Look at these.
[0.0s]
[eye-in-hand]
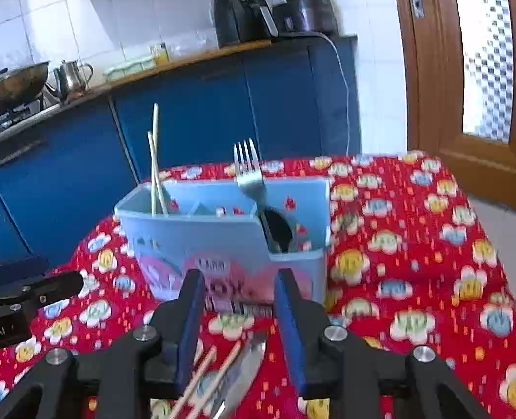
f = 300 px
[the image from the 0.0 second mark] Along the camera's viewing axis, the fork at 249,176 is 27.0 centimetres out.
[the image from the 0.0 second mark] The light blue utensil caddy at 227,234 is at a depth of 22.6 centimetres.
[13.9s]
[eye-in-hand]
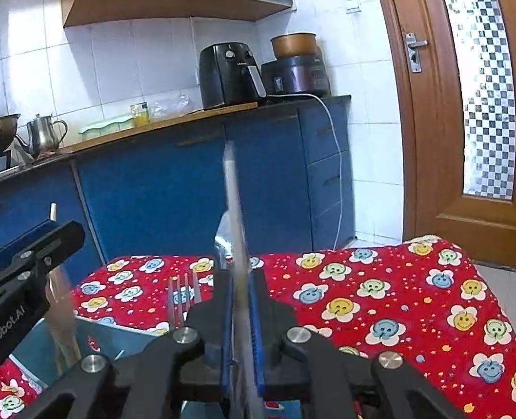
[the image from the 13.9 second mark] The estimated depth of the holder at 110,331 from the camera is 17.0 centimetres.
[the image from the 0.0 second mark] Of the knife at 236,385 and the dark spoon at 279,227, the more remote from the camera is the dark spoon.
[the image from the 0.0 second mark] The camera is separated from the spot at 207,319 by 27.2 centimetres.
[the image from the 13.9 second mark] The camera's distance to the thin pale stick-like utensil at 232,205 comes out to 14.5 centimetres.
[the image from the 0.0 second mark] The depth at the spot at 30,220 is 62.1 centimetres.
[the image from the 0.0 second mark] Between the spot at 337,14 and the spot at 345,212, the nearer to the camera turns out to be the spot at 345,212.
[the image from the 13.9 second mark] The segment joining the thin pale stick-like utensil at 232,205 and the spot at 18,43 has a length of 126.4 centimetres.
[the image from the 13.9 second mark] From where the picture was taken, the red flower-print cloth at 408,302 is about 28.4 centimetres away.
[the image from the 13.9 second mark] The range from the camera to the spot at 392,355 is 7.2 centimetres.
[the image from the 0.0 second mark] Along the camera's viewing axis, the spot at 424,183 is 40.3 centimetres out.
